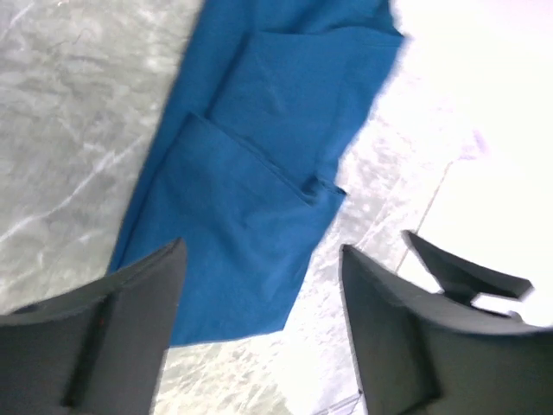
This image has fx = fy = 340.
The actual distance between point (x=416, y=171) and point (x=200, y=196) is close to 44.0 centimeters.
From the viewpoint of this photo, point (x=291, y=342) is 52.4 centimeters away.
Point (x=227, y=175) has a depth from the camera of 29.2 centimeters.
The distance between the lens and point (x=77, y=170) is 22.0 centimeters.
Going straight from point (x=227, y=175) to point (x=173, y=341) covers 17.1 centimeters.
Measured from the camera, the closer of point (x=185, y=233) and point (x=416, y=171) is point (x=185, y=233).
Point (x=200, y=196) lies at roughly 28.5 centimeters from the camera.
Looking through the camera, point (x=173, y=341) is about 32.6 centimeters away.
